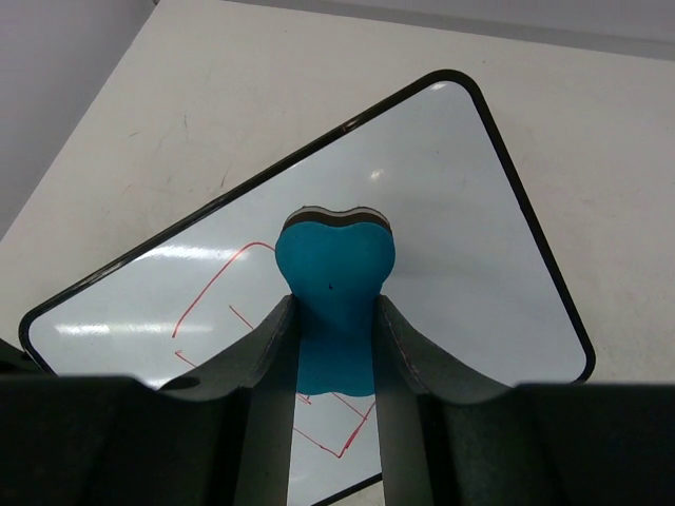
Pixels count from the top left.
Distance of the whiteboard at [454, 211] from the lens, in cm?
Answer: 23.5
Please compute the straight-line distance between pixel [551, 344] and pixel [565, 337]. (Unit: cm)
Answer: 1.0
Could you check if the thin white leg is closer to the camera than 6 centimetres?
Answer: no thin white leg in view
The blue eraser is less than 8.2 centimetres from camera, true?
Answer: no
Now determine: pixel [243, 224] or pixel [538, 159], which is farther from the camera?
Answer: pixel [538, 159]
